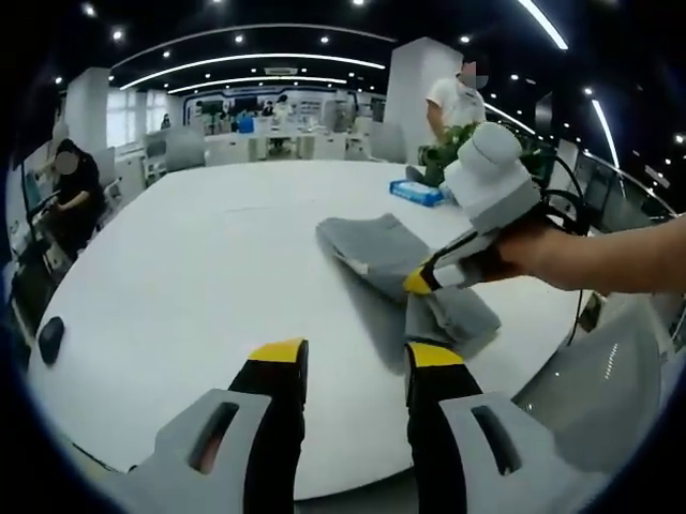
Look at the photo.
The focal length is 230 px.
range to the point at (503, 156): 0.13 meters
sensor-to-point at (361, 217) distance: 0.54 meters
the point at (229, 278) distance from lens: 0.30 meters
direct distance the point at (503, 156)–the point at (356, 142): 3.16 meters
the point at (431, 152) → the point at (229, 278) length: 0.73 meters
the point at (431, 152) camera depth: 0.72 meters
